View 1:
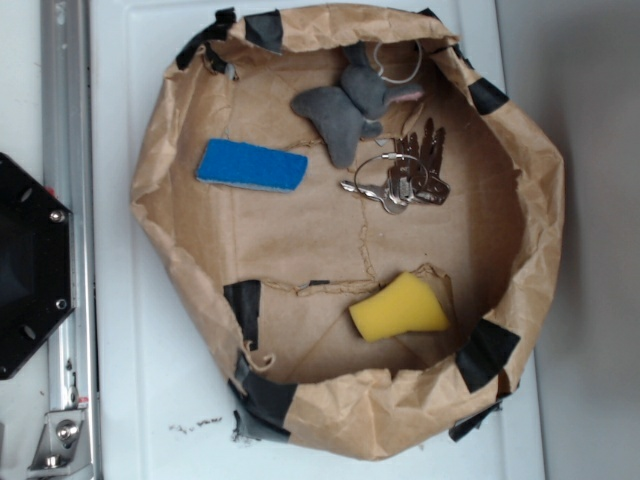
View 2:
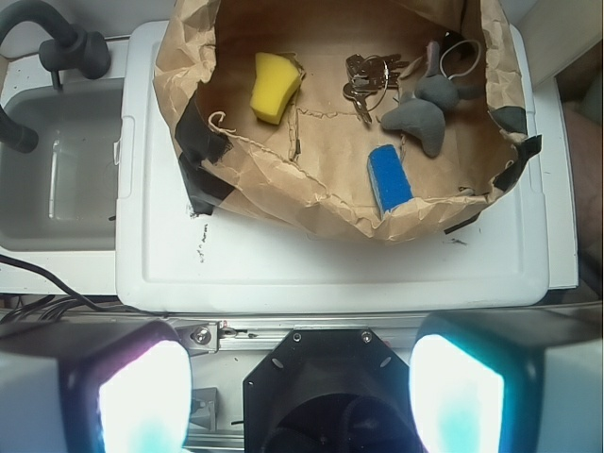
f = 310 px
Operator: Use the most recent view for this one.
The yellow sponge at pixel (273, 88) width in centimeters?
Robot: 4.2 cm
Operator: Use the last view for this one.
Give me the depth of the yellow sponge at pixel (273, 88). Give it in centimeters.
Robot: 26.9 cm
